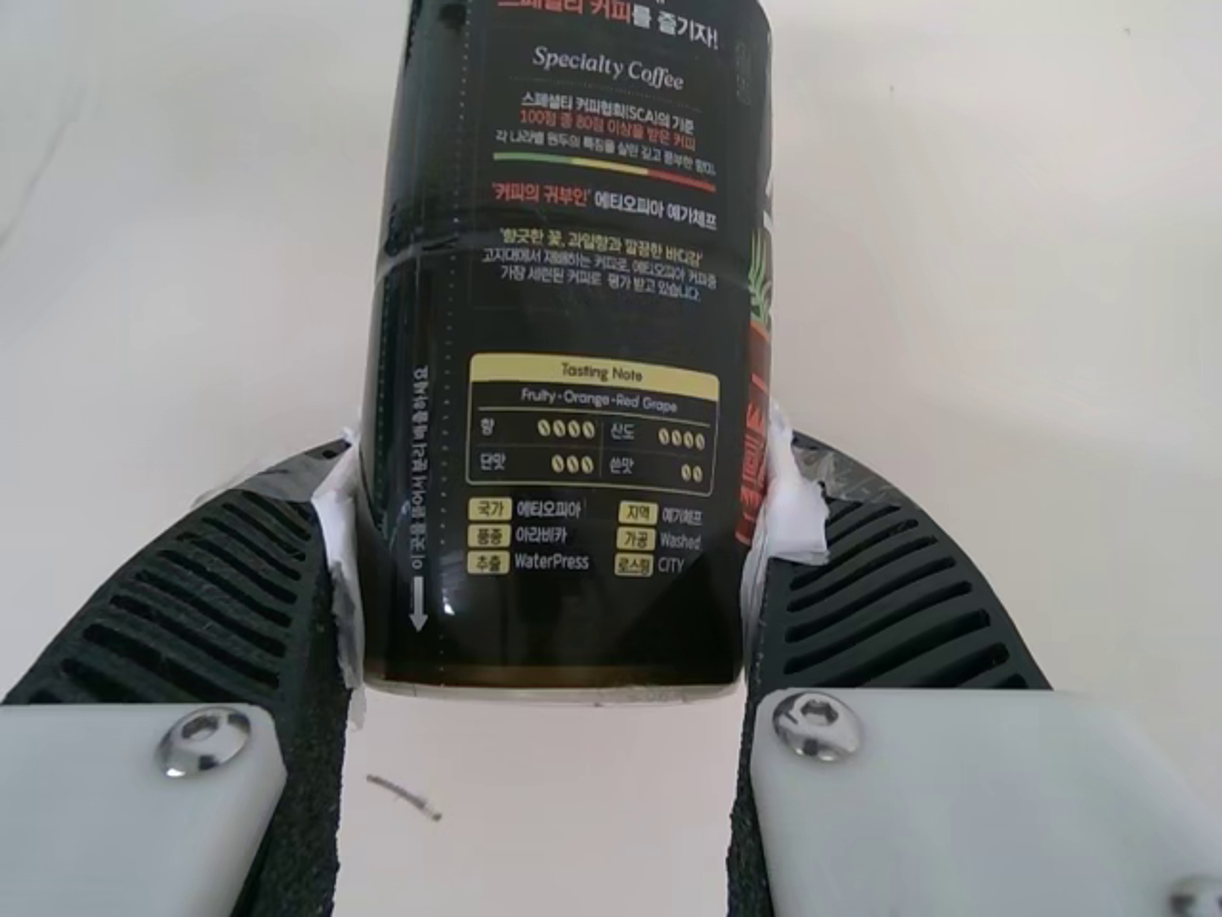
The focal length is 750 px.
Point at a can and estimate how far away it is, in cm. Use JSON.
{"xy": [566, 421], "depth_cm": 9.2}
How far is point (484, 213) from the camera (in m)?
0.10
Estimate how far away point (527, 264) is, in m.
0.09
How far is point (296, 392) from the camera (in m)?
0.24
